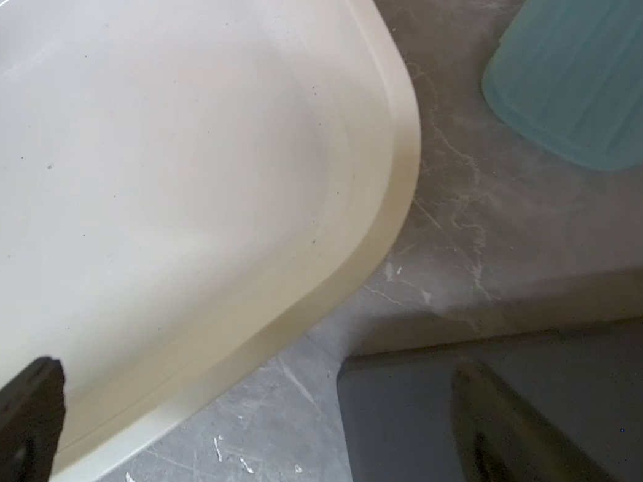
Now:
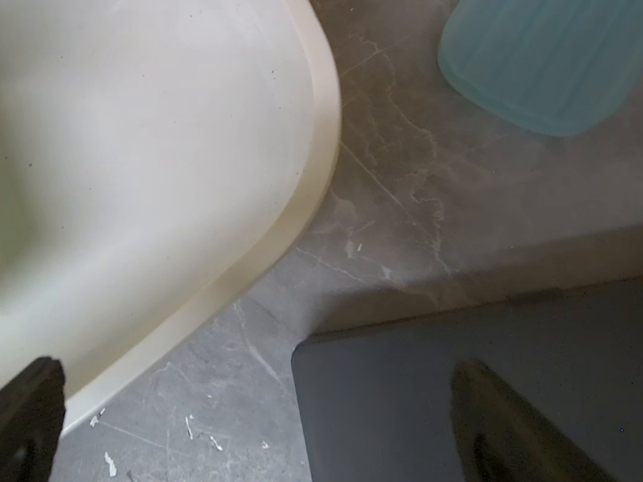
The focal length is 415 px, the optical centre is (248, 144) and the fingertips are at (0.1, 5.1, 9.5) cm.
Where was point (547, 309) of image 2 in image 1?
[596, 344]
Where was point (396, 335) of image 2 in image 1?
[437, 363]
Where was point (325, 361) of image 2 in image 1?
[369, 388]
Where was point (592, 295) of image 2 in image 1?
[639, 331]
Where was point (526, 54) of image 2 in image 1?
[570, 87]
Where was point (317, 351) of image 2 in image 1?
[360, 377]
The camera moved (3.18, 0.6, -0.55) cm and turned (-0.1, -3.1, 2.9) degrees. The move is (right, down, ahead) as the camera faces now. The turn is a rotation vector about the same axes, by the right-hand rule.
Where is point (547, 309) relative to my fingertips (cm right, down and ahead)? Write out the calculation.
Same point in image 1: (596, 344)
Lens distortion: small
Without the rotation = (596, 344) rotated by (0.1, 3.1, -2.9) degrees = (646, 334)
Disparity in x = 646 − 547 = 99 px
Pixels from centre = 646 − 248 = 398 px
Depth = (focal length × move right − pixels from centre × move ahead) / disparity = (415 × 3.18 − 398 × (-0.55)) / 99 = (1319.7 − (-218.9)) / 99 = 1538.6 / 99 = 15.5 cm
Right of the camera ≈ 11.2 cm
Down from the camera ≈ 5.8 cm
From the fingertips = (right, down, depth) − fingertips = (11.2, 5.8, 15.5) − (0.1, 5.1, 9.5) = (11.1, 0.7, 6.0) cm
Is that point where the fingertips would close? no
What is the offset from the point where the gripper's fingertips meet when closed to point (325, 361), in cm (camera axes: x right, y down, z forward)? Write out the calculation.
Same point in image 1: (369, 388)
Lens distortion: small
Without the rotation = (369, 388) rotated by (0.1, 3.1, -2.9) degrees = (406, 384)
Disparity in x = 406 − 325 = 81 px
Pixels from centre = 406 − 248 = 158 px
Depth = (focal length × move right − pixels from centre × move ahead) / disparity = (415 × 3.18 − 158 × (-0.55)) / 81 = (1319.7 − (-86.9)) / 81 = 1406.6 / 81 = 17.4 cm
Right of the camera ≈ 3.2 cm
Down from the camera ≈ 8.5 cm
From the fingertips = (right, down, depth) − fingertips = (3.2, 8.5, 17.4) − (0.1, 5.1, 9.5) = (3.1, 3.4, 7.9) cm
Is that point where the fingertips would close? no
